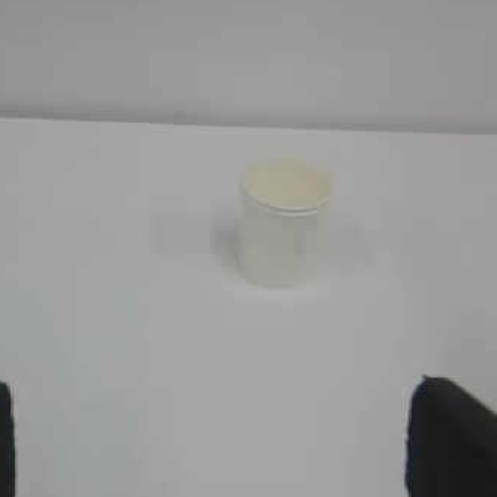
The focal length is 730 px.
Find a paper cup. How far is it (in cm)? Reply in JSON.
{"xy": [285, 192], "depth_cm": 57.1}
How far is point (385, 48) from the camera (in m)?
0.754
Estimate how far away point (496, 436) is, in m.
0.099
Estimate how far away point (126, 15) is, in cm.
71.8
